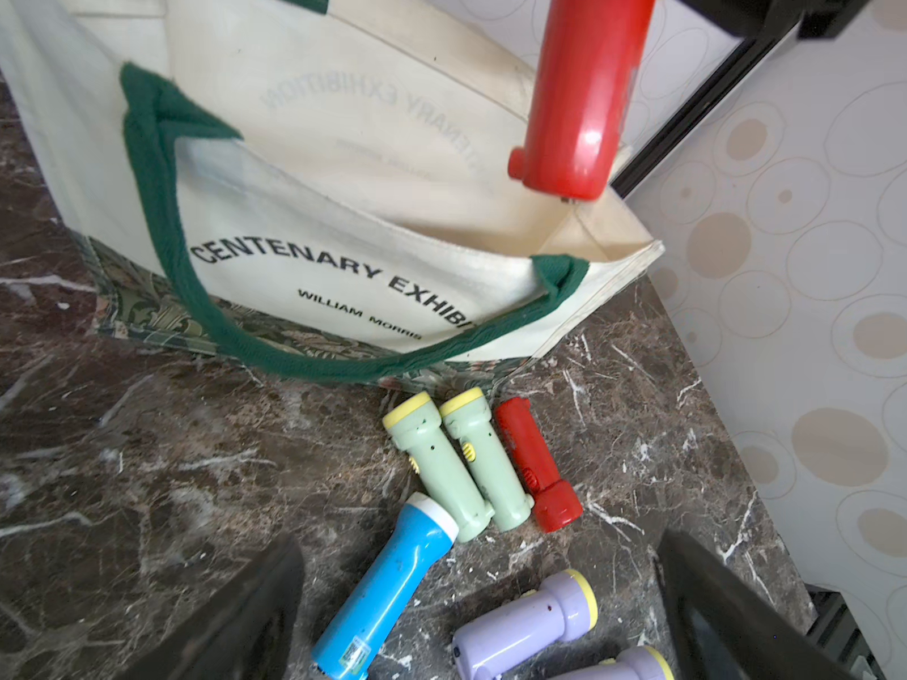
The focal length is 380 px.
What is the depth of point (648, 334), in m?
0.61
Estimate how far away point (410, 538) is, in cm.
28.1
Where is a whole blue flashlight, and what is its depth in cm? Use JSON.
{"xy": [426, 530], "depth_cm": 28.4}
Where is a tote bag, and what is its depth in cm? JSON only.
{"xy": [335, 135], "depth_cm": 29.6}
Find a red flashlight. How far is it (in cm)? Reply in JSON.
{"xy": [558, 508], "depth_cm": 35.2}
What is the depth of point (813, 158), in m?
0.55
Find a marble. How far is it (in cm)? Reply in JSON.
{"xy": [131, 461], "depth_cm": 25.6}
